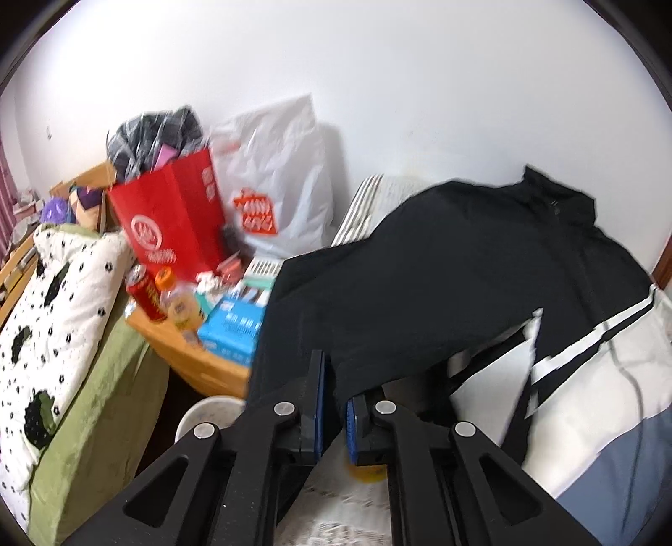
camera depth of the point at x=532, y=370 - 0.169 meters
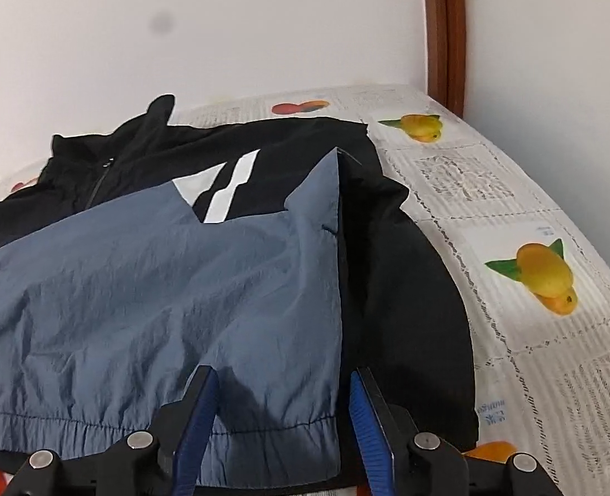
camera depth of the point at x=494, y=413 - 0.135 meters
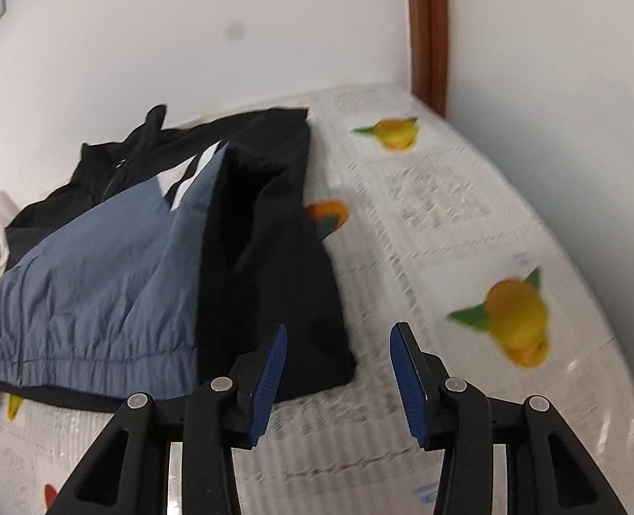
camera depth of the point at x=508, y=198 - 0.212 meters
